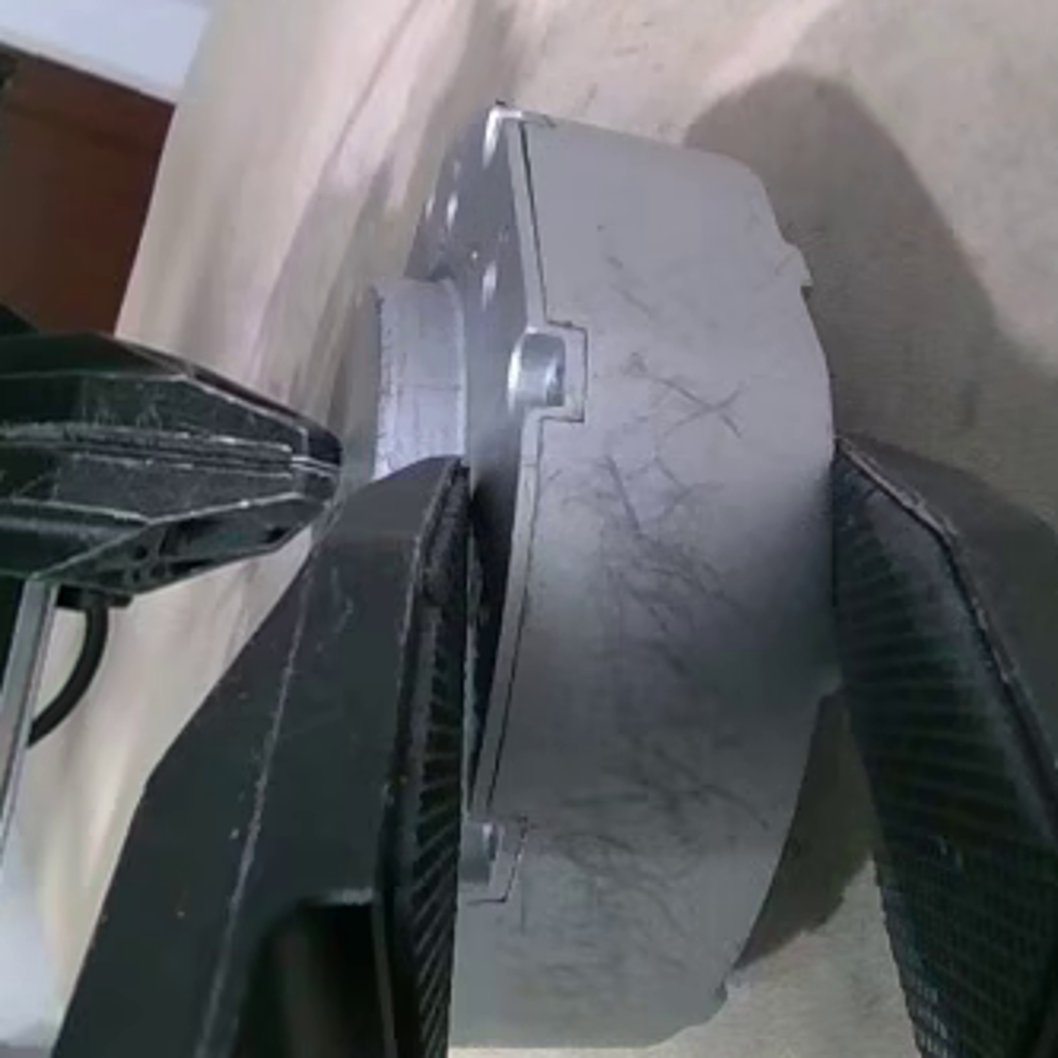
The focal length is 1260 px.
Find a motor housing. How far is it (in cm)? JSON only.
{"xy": [646, 665], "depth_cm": 9.0}
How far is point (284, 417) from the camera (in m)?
0.15
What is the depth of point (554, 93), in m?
0.21
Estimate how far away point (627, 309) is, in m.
0.10
